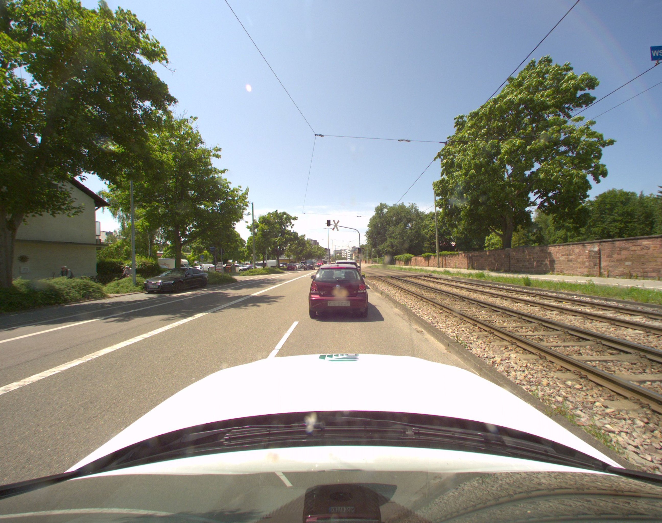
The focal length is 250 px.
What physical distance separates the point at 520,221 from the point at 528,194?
173 inches

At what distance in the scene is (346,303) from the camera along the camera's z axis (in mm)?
6293

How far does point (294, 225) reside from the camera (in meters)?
51.5

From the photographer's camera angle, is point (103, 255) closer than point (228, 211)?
No

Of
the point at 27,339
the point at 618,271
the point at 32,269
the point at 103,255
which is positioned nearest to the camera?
the point at 27,339

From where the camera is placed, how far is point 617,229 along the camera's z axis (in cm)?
5390

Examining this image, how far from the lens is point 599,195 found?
58562 mm

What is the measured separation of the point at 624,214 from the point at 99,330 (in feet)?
276

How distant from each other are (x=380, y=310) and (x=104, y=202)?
949 inches

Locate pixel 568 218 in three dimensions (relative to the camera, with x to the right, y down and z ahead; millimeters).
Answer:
(19003, -3307, 20203)

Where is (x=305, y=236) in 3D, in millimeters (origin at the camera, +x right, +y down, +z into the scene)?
(-8849, -6783, 72518)

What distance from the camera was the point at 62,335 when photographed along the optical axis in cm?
547

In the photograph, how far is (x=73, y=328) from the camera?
21.0ft

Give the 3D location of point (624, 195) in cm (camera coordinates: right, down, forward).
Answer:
(6308, -1390, 5417)

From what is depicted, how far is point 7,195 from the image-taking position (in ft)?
29.8

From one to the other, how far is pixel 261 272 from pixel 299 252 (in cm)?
3466

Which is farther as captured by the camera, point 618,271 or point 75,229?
point 75,229

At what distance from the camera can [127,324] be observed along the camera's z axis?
6.36m

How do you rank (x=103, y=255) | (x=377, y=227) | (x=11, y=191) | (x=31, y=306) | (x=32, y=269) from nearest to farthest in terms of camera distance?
(x=11, y=191), (x=31, y=306), (x=32, y=269), (x=103, y=255), (x=377, y=227)

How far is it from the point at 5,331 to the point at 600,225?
283ft

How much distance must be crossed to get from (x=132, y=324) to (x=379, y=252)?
2809 inches

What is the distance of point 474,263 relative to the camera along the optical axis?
2706 centimetres

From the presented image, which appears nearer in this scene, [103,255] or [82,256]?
[82,256]
